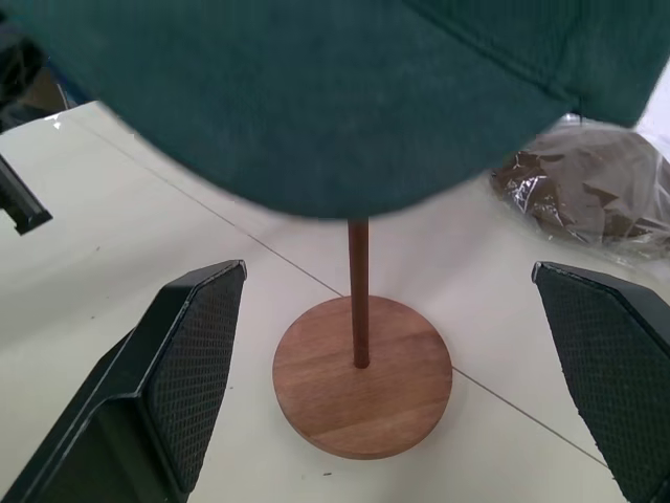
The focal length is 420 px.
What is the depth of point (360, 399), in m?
0.314
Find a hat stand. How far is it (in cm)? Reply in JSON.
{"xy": [369, 402], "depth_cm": 31.2}
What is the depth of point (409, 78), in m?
0.096
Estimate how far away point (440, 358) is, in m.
0.338
